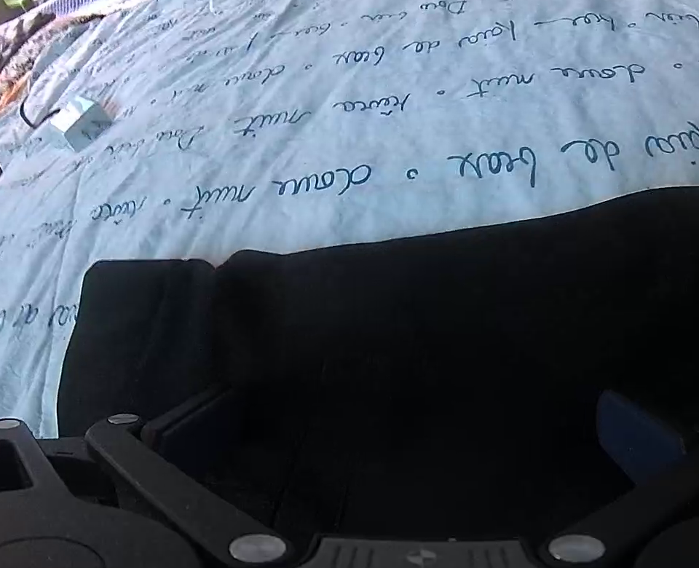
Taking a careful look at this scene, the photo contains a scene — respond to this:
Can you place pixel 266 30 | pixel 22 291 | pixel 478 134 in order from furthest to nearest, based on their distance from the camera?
1. pixel 266 30
2. pixel 22 291
3. pixel 478 134

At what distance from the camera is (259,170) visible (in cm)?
26.1

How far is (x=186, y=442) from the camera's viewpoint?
0.110 meters

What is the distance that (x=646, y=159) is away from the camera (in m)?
0.186

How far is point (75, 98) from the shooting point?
40.8cm

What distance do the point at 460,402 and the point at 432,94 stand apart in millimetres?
176

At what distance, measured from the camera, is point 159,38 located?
50.6 centimetres

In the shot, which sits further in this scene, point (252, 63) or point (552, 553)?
point (252, 63)

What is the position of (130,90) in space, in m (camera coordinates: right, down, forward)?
(-0.189, -0.159, 0.413)

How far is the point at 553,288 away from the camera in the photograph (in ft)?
0.493

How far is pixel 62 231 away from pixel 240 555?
279 mm

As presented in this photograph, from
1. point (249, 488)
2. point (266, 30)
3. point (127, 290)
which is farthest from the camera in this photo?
point (266, 30)

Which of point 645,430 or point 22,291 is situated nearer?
point 645,430

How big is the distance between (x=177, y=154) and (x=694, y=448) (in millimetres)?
291

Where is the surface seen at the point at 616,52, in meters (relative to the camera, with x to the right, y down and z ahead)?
(0.138, -0.123, 0.243)

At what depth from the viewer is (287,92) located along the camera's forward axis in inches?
12.26

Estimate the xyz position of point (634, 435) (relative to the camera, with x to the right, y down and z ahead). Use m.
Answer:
(0.059, 0.033, 0.100)

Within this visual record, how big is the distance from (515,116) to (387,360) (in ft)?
0.445

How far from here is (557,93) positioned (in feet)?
0.758

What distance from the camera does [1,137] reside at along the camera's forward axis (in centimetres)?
53.2

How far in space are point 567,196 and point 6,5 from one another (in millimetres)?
2544

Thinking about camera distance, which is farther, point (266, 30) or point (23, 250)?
point (266, 30)

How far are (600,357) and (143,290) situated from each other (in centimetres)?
15.3
